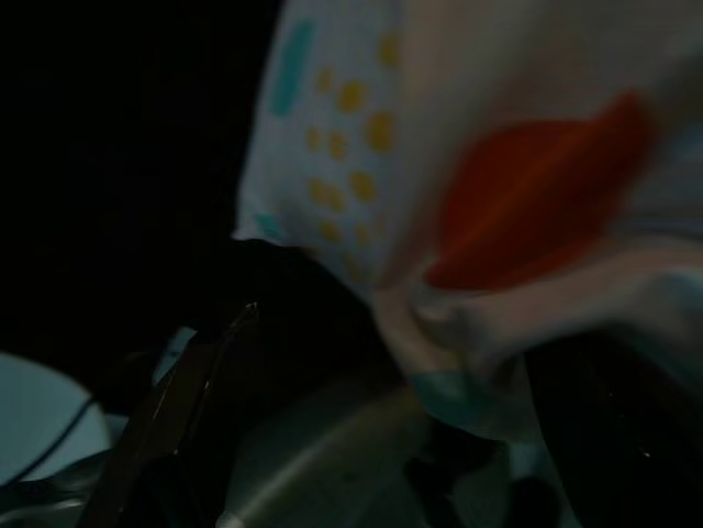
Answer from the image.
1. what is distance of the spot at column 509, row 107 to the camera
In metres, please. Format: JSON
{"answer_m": 0.080}
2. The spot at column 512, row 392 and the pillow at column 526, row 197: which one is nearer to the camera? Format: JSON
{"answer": "pillow at column 526, row 197"}
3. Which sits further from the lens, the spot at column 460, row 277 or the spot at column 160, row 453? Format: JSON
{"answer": "spot at column 460, row 277"}
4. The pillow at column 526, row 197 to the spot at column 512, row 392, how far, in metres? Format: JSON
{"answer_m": 0.046}
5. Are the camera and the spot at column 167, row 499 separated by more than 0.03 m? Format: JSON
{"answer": true}
